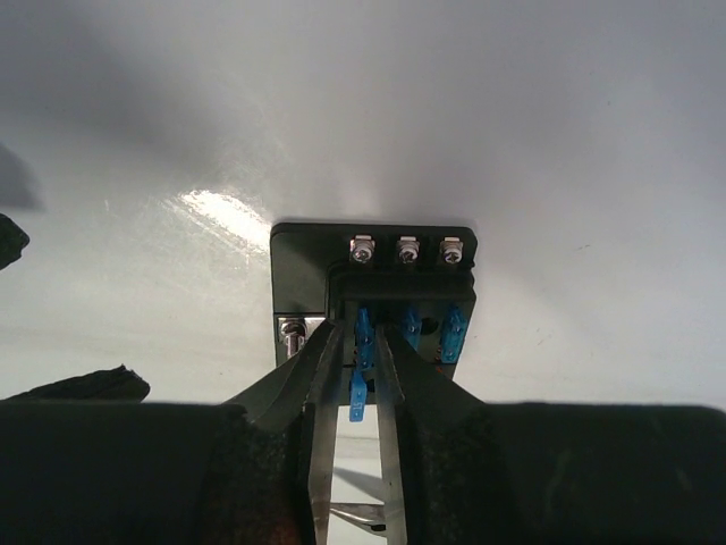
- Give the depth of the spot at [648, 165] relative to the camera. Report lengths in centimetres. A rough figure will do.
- 14 cm
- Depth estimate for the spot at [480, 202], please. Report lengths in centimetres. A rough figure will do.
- 14 cm
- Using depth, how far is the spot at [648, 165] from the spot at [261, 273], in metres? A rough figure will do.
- 0.13 m
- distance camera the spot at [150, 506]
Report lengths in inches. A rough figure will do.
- 1 in
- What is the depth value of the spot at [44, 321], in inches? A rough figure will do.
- 6 in
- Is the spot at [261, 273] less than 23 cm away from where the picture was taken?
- yes
